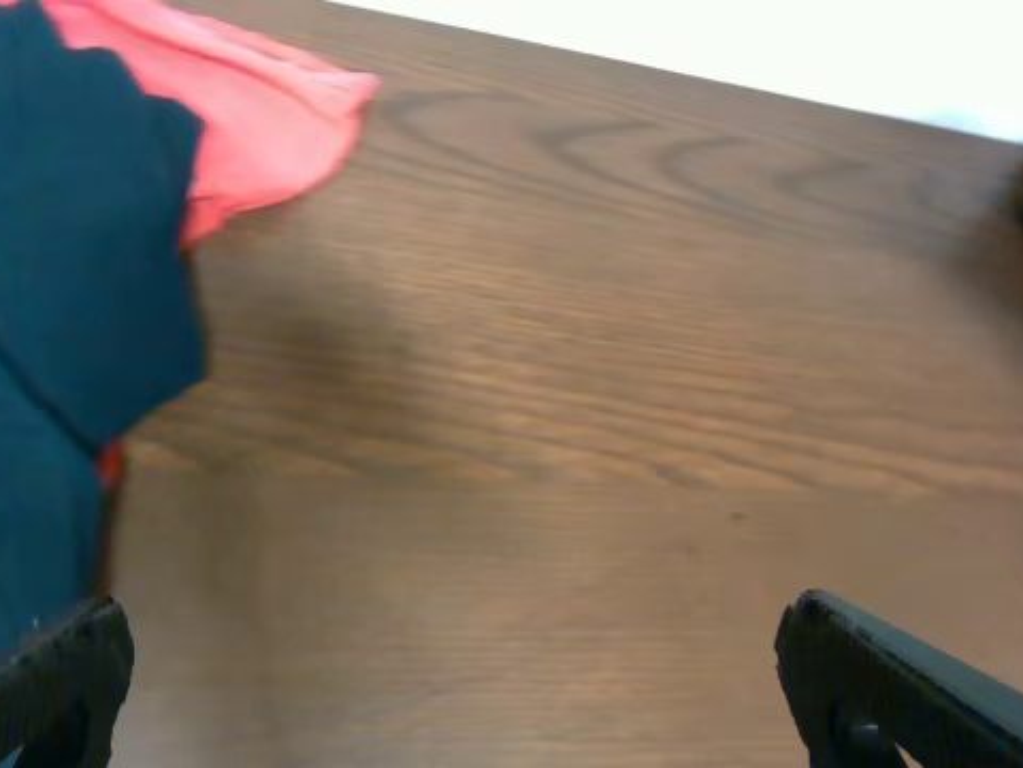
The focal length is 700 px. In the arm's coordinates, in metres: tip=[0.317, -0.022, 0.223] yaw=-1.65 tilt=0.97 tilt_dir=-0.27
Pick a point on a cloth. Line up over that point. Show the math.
Cloth: pixel (278, 103)
Where the gripper would land: (306, 708)
Error right in the image: about -0.057 m
Error up in the image: about 0.335 m
Image right, in the arm's axes = (cos(yaw), sin(yaw)) = (cos(-1.65), sin(-1.65)) = (-0.079, -0.997)
Image up, in the arm's axes = (-sin(yaw), cos(yaw)) = (0.997, -0.079)
Move = error right * image right + error up * image up = -0.057 * (-0.079, -0.997) + 0.335 * (0.997, -0.079) = (0.338, 0.030) m
Goal = tip + move = (0.317, -0.022) + (0.338, 0.030) = (0.655, 0.008) m
Length of the move = sqrt(0.338^2 + 0.030^2) = 0.339 m
Lined up to begin with (within 0.02 m)? 0.339 >= 0.02, so no
